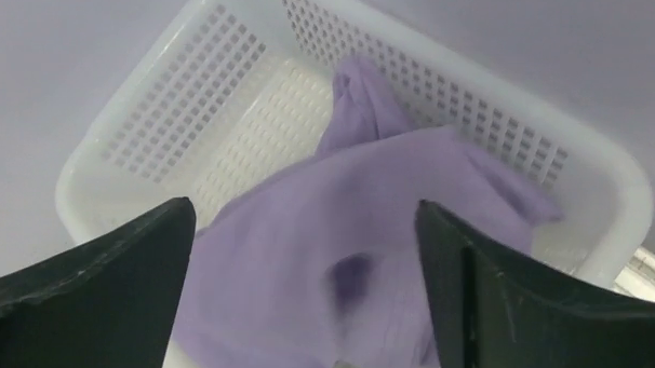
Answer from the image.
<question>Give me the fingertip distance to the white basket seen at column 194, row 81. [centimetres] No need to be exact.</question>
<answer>around 28 centimetres</answer>
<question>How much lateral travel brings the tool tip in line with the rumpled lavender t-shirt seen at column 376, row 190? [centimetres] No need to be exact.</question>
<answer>4 centimetres right</answer>
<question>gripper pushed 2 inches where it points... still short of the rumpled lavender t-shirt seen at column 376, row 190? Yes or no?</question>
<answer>yes</answer>
